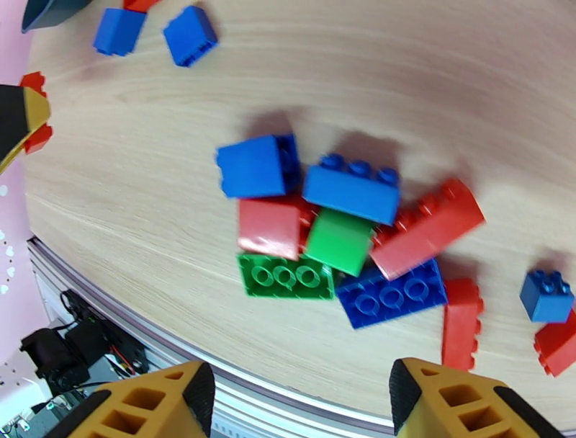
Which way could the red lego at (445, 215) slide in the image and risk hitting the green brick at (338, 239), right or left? Left.
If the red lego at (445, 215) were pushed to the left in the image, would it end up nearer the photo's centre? Yes.
